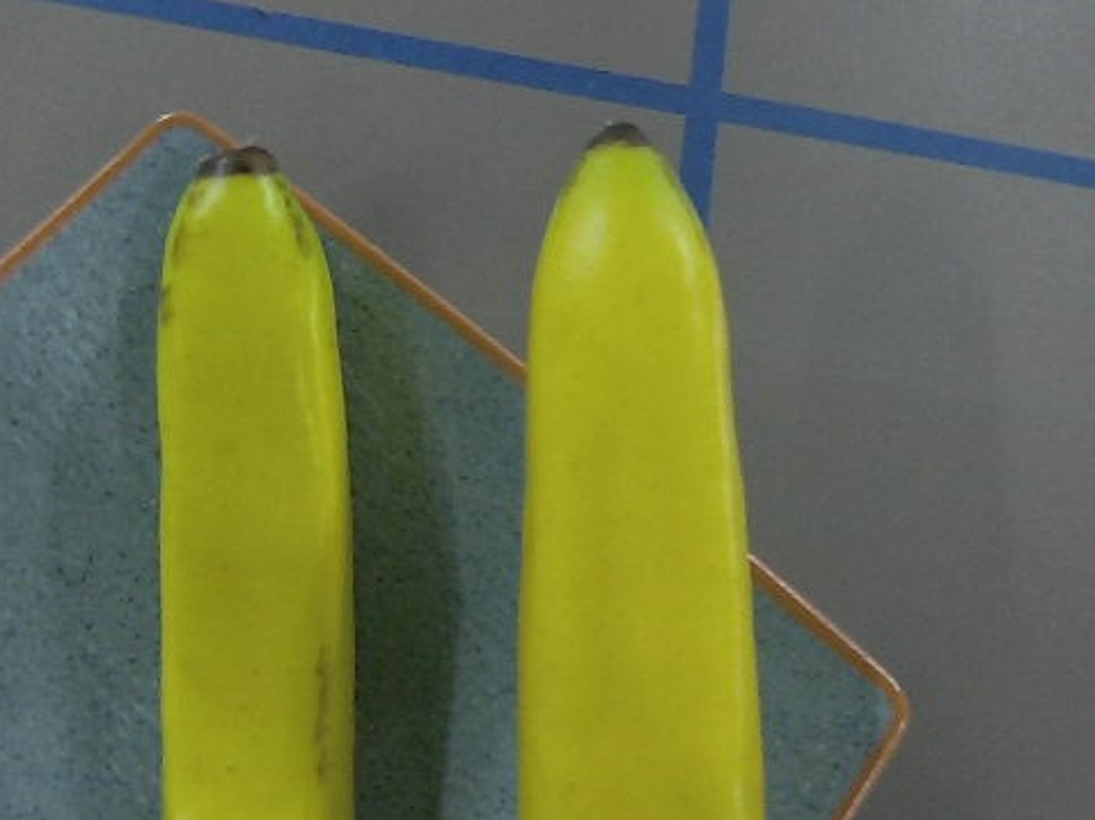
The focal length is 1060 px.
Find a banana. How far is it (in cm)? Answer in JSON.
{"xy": [250, 408], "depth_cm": 20.3}
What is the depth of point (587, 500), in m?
0.17
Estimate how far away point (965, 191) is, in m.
0.33
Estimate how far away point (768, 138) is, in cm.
32.8
